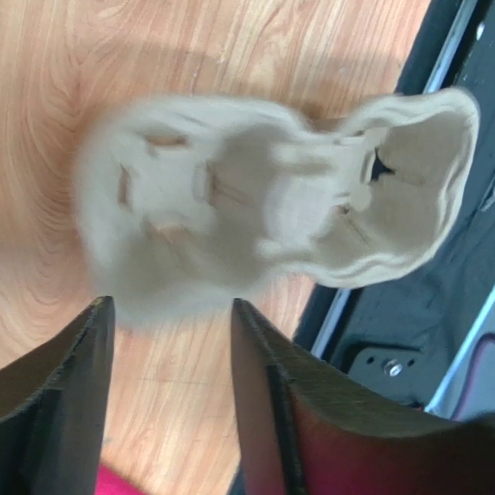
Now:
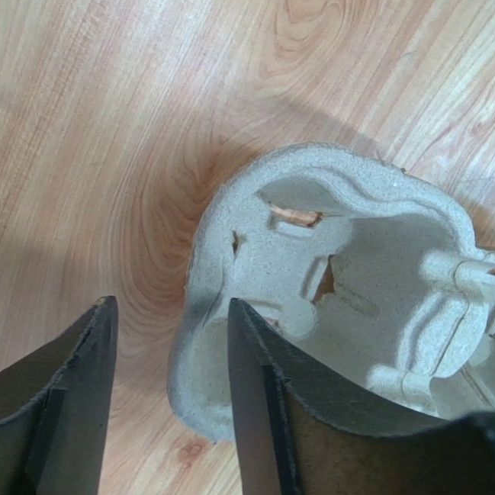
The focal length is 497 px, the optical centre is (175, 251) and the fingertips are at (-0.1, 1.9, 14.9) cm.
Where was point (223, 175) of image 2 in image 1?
[89, 90]
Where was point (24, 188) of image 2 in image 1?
out of view
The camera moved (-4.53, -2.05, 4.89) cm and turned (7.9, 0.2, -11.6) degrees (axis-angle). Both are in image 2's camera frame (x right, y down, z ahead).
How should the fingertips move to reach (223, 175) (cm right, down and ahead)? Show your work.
Match in image 1: (89, 90)
Lens distortion: small
Without the rotation = (89, 90) rotated by (-7.9, -0.2, 11.6) degrees = (117, 149)
Disparity in x = 117 − 223 = -106 px
Pixels from centre = 117 − 175 = -58 px
Depth = (focal length × move right − pixels from centre × move ahead) / disparity = (497 × (-4.53) − (-58) × 4.89) / (-106) = (-2251.41 − (-283.62)) / (-106) = -1967.79 / (-106) = 18.6 cm
Right of the camera = (x − centre x) × depth / focal length = (223 − 175) × 18.6 / 497 = 1.8 cm
Down from the camera = (y − centre y) × depth / focal length = (175 − 251) × 18.6 / 497 = -2.8 cm
From the fingertips = (right, down, depth) − fingertips = (1.8, -2.8, 18.6) − (-0.1, 1.9, 14.9) = (1.9, -4.7, 3.7) cm
Between the fingers? no
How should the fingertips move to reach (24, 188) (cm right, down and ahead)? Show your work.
Match in image 1: out of view, so can't triangulate
Estimated depth ≈ 16.9 cm
Right of the camera = (x − centre x) × depth / focal length = (24 − 175) × 16.9 / 497 = -5.1 cm
Down from the camera = (y − centre y) × depth / focal length = (188 − 251) × 16.9 / 497 = -2.1 cm
From the fingertips = (right, down, depth) − fingertips = (-5.1, -2.1, 16.9) − (-0.1, 1.9, 14.9) = (-5.0, -4.0, 2.0) cm
Between the fingers? no
